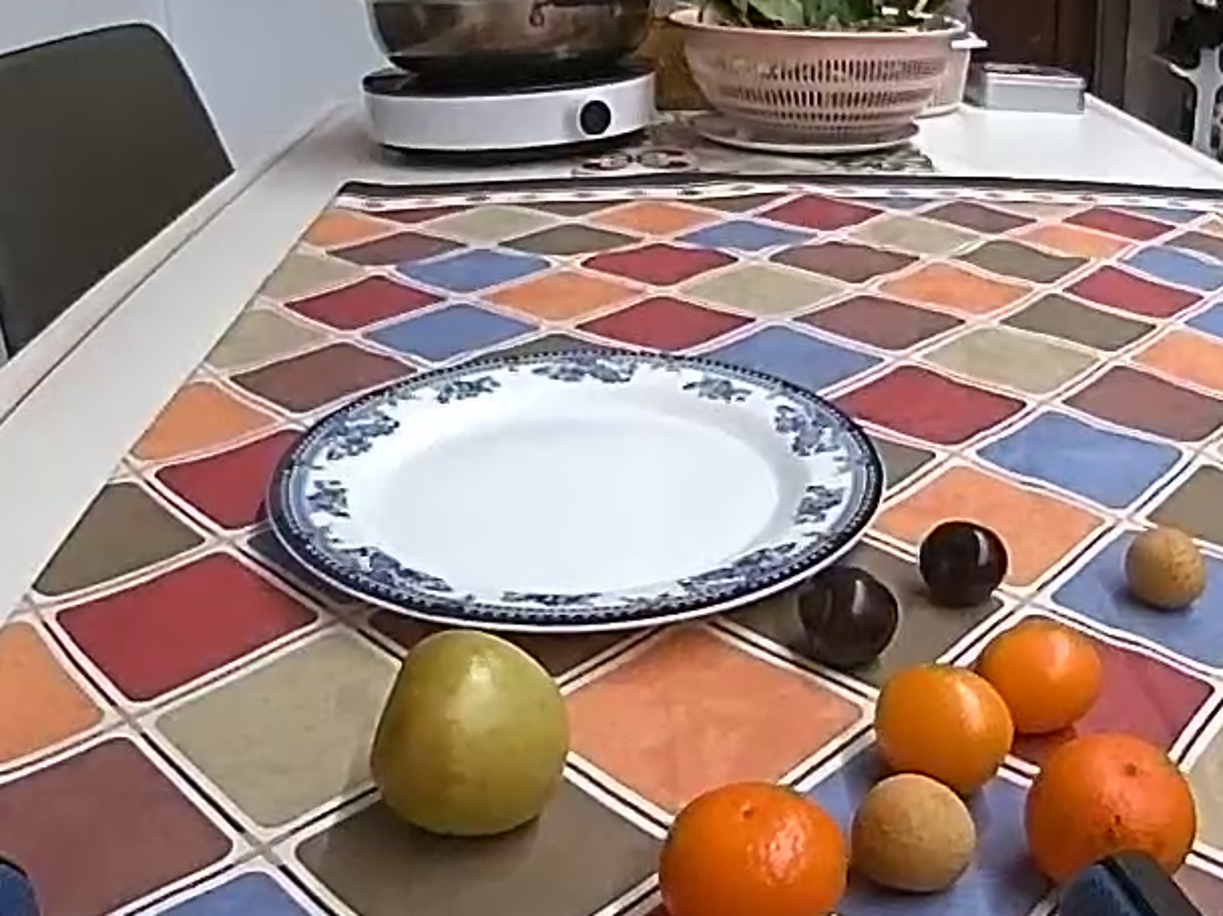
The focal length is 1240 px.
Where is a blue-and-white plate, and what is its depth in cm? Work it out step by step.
Pixel: (545, 491)
Endpoints: (269, 497), (881, 478)
Size in the image = sqrt((881 - 269)**2 + (497 - 478)**2) = 612 px
True size ~ 21.8 cm
Distance = focal length * true size / size in the image = 1240 * 21.8 / 612 = 44.2 cm
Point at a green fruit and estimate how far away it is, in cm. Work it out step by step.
Pixel: (466, 744)
Endpoints: (440, 833), (504, 642)
Size in the image = sqrt((504 - 440)**2 + (833 - 642)**2) = 201 px
True size ~ 4.7 cm
Distance = focal length * true size / size in the image = 1240 * 4.7 / 201 = 29.0 cm
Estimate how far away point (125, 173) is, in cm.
105.1
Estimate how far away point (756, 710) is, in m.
0.336
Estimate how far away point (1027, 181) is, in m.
0.882
